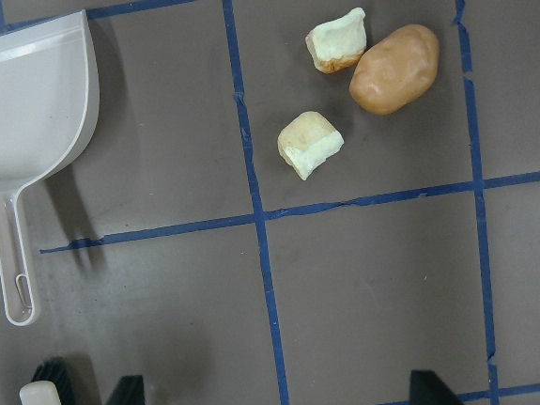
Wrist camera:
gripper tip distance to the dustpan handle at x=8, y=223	0.356 meters
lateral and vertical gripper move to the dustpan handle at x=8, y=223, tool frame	0.237 meters to the left, 0.031 meters up
